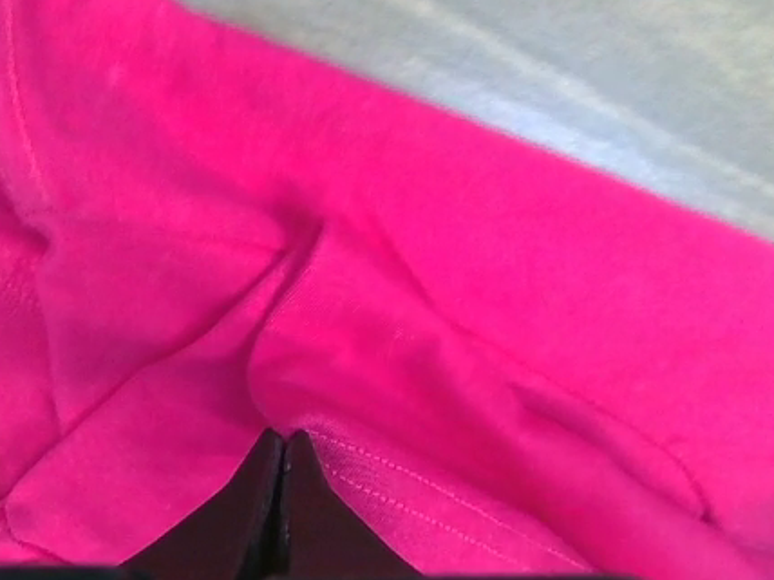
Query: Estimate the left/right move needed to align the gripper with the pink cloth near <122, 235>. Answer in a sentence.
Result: That's 34mm to the left.
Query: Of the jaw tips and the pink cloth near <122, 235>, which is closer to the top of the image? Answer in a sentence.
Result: The pink cloth near <122, 235> is nearer the top of the image than the jaw tips.
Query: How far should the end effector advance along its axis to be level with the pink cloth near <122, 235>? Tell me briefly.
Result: Around 32mm forward.
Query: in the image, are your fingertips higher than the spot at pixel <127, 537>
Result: Yes.
